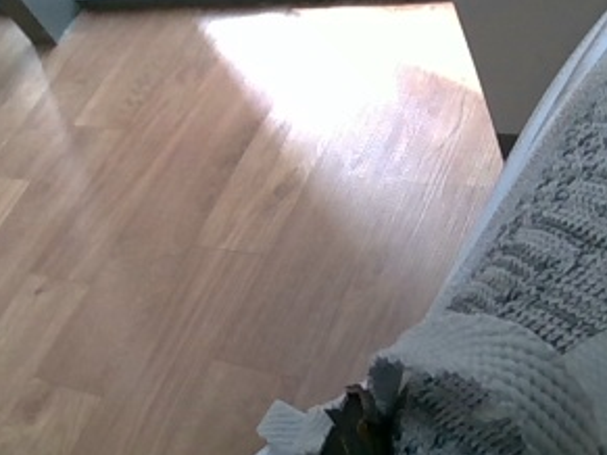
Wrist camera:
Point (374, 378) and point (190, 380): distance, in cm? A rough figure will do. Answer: They're about 80 centimeters apart.
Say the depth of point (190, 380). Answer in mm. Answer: 869 millimeters, roughly.
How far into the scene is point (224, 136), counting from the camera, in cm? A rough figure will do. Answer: Roughly 110 centimeters.
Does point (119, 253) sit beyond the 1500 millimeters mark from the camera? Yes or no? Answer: No
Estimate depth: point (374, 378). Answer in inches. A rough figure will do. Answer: Looks like 4 inches.
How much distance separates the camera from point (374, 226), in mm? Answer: Roughly 896 millimeters from the viewpoint.
